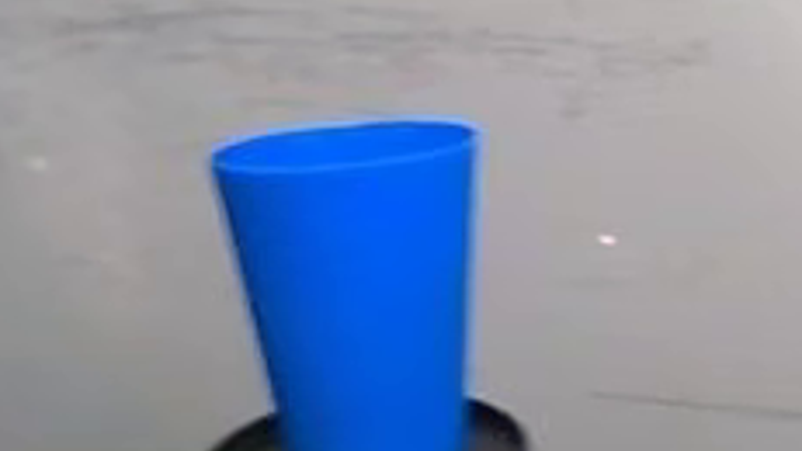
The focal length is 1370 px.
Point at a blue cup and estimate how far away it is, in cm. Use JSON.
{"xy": [345, 216], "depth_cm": 29.7}
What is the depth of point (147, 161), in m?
0.863
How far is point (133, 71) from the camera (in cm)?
84.3
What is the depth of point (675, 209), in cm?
71.1
